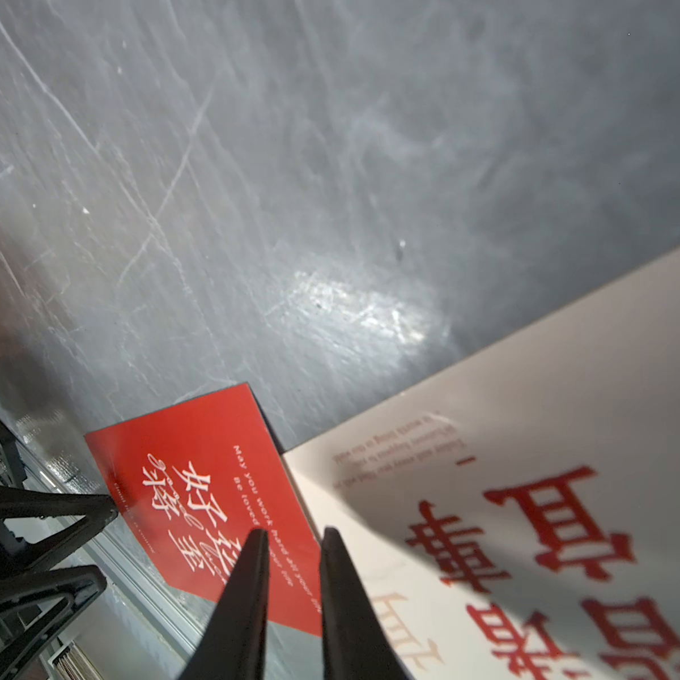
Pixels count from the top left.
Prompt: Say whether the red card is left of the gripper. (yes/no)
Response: yes

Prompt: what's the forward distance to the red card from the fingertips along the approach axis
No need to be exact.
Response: 49mm

